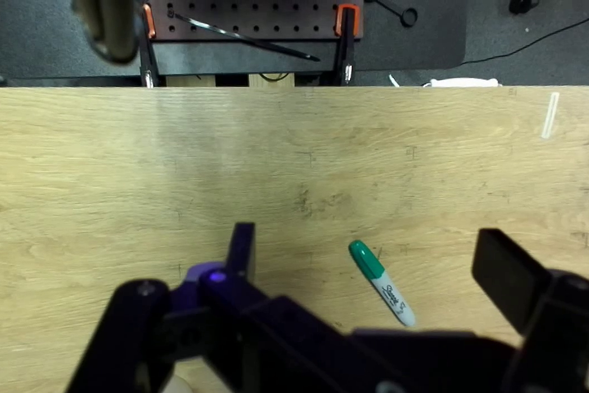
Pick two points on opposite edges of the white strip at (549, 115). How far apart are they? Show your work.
Real size ~ 5.8 cm
Edges: (545, 138), (555, 92)
Size in the image = sqrt((555 - 545)**2 + (138 - 92)**2) = 47 px
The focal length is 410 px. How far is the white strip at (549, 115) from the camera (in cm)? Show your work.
Distance = focal length * real size / size in the image = 410 * 5.8 / 47 = 50.6 cm
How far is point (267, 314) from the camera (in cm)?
9.2
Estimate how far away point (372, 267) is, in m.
0.488
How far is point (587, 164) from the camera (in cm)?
54.3
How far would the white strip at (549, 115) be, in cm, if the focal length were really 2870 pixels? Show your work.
Distance = focal length * real size / size in the image = 2870 * 5.8 / 47 = 354.2 cm
